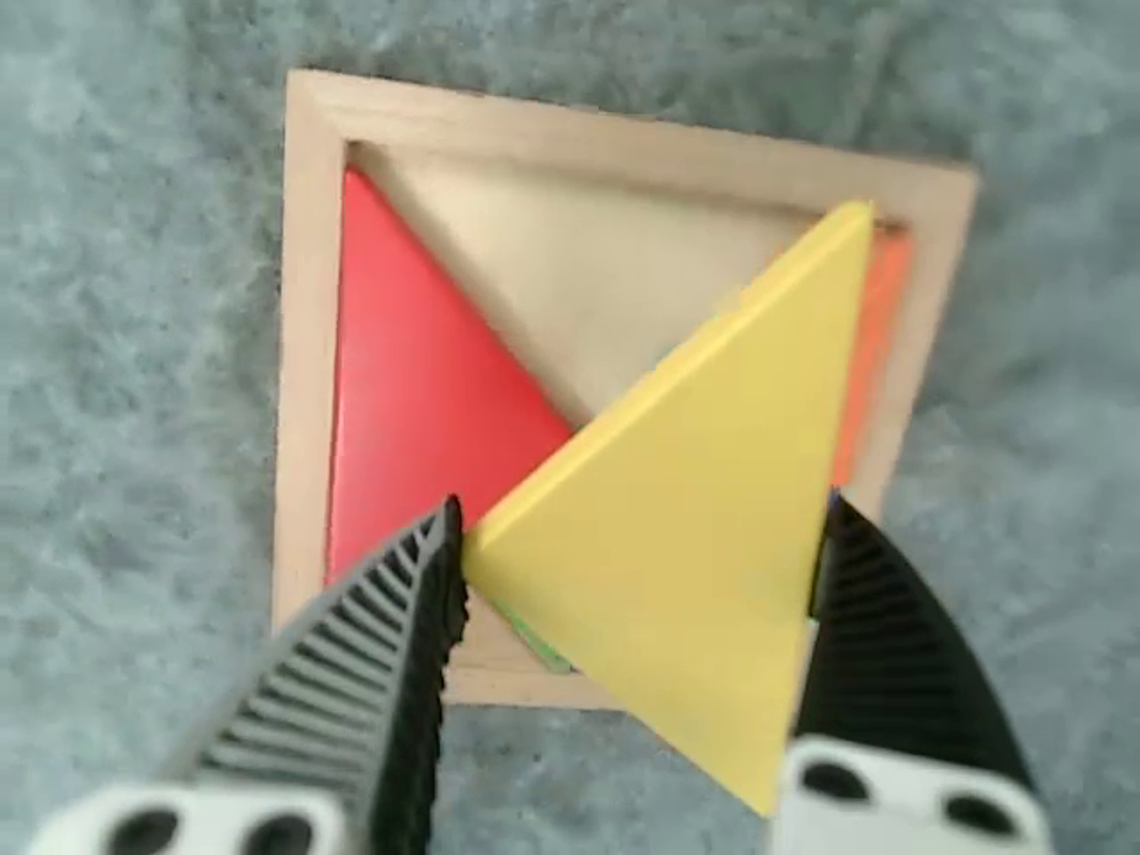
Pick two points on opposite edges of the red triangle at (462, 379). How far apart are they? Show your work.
Real span ≈ 3.6 cm
Edges: (337, 374), (534, 383)
Span in the image = √((534 − 337)² + (383 − 374)²) = 197 px
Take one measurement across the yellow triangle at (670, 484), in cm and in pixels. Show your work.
Real span ≈ 3.7 cm
Edges: (544, 464), (824, 509)
Span in the image = √((824 − 544)² + (509 − 464)²) = 284 px
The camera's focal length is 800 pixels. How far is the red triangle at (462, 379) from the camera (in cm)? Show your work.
Depth = focal length × real span / span in the image = 800 × 3.6 / 197 = 14.6 cm
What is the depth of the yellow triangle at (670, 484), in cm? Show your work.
Depth = focal length × real span / span in the image = 800 × 3.7 / 284 = 10.4 cm
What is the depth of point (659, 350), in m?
0.159
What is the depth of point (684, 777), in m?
0.200
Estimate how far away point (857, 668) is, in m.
0.087
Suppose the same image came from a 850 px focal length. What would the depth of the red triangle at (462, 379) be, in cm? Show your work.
Depth = focal length × real span / span in the image = 850 × 3.6 / 197 = 15.5 cm
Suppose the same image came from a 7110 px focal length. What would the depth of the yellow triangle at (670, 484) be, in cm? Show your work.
Depth = focal length × real span / span in the image = 7110 × 3.7 / 284 = 92.6 cm
